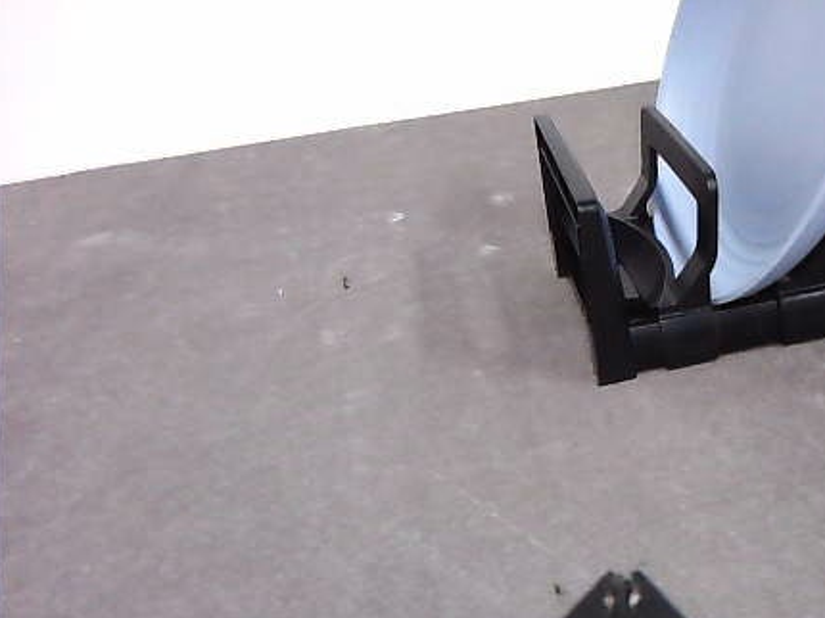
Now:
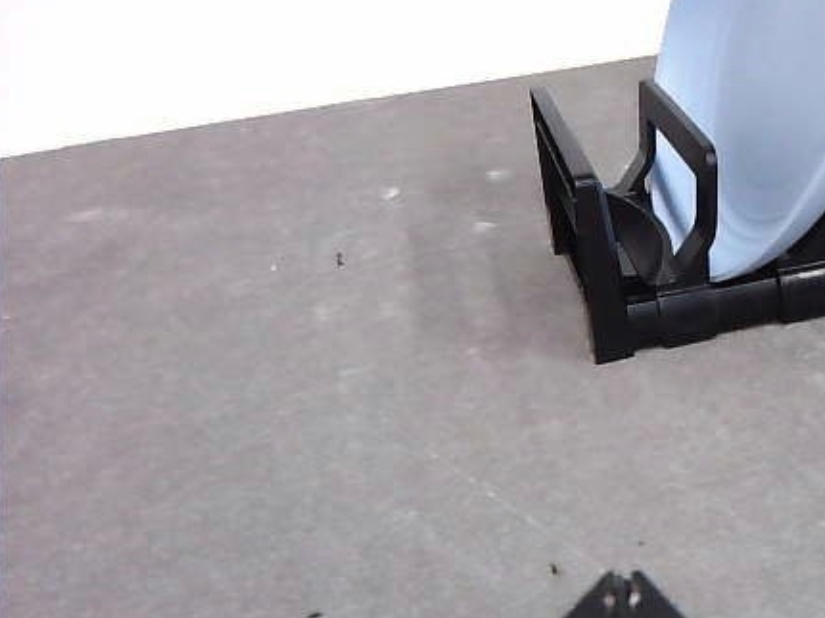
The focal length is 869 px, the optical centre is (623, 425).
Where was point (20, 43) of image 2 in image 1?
[31, 70]
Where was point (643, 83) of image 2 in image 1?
[645, 109]
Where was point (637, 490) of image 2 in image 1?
[640, 510]
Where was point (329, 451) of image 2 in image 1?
[334, 473]
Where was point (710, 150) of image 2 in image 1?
[711, 175]
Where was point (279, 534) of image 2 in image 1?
[285, 555]
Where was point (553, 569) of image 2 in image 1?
[556, 589]
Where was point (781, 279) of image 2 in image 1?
[782, 301]
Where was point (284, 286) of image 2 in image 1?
[291, 310]
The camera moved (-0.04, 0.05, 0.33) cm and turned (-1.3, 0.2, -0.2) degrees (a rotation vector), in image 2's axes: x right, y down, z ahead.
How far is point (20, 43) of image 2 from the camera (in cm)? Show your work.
In image 1: (31, 70)
Lens distortion: small
Corrected for the turn = (31, 70) rotated by (1.3, -0.2, 0.2) degrees = (22, 44)
Shift in x = 22 − 20 = 2 px, too small to triangulate
Depth by eye ≈ 60.3 cm
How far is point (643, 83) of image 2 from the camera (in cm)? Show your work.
In image 1: (645, 109)
Lens distortion: small
Corrected for the turn = (645, 109) rotated by (1.3, -0.2, 0.2) degrees = (643, 87)
Shift in y = 87 − 83 = 4 px, too small to triangulate
Depth by eye ≈ 40.5 cm
